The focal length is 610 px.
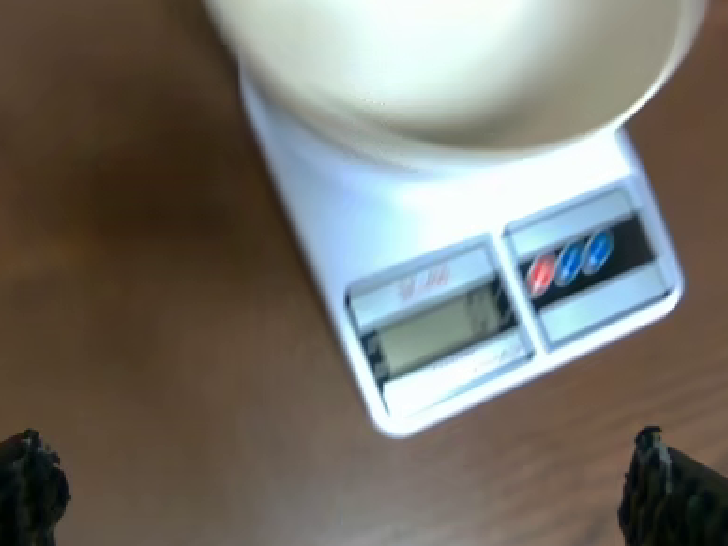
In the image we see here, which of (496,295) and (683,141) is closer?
(496,295)

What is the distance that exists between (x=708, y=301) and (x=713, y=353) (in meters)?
0.03

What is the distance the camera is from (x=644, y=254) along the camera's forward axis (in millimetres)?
273

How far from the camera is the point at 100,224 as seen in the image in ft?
0.84

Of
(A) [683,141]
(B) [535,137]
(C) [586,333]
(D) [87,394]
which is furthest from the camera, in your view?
(A) [683,141]

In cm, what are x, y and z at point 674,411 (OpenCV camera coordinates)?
(14.0, 6.3, 27.9)

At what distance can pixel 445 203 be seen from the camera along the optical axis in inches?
10.14

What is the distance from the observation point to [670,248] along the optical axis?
0.28 metres

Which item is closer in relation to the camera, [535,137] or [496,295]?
[535,137]

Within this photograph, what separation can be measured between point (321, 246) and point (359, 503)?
0.11m

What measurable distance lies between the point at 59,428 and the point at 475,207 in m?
0.19

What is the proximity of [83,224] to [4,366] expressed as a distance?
6.5 centimetres

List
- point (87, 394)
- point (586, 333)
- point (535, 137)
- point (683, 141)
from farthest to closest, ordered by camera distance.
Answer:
point (683, 141) → point (586, 333) → point (87, 394) → point (535, 137)

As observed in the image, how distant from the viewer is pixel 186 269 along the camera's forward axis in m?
0.26

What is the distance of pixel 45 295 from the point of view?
24.8cm

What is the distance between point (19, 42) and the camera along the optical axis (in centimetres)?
26.7

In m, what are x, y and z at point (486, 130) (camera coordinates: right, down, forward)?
(0.049, -0.057, 0.243)

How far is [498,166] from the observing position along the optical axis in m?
0.18

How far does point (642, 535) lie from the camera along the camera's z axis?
0.10 metres

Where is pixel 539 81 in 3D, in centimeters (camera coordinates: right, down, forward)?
(7.2, -7.9, 25.1)

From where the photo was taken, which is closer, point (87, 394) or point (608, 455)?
point (87, 394)

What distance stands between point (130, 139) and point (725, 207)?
0.29m
